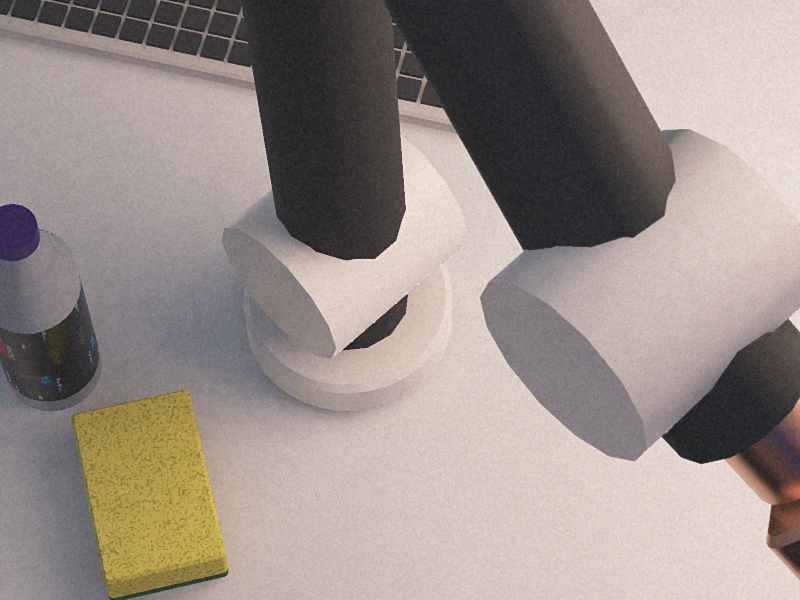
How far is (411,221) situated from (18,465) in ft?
0.986

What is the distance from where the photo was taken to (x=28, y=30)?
1.663 m

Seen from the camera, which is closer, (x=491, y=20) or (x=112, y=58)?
(x=491, y=20)

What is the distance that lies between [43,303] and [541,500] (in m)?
0.332

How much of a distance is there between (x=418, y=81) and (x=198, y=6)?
16.1 centimetres

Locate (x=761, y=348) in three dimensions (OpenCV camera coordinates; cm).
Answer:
(15.6, 2.1, 106.2)

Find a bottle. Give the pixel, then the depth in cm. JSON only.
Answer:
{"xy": [43, 317], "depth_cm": 143.9}

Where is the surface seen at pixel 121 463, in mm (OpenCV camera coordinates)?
(-169, 99, 1499)

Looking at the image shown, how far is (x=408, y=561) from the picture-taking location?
4.942 feet

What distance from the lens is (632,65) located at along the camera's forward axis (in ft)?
5.462

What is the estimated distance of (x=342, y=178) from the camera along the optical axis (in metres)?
1.349

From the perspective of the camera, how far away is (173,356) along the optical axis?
1.569m

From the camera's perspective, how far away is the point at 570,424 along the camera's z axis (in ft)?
3.595

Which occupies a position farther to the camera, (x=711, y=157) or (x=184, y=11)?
(x=184, y=11)

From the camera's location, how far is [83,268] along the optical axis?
62.90 inches

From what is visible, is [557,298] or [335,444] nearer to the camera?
[557,298]

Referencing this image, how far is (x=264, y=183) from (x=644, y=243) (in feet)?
2.049

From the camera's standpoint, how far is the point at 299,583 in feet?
4.922
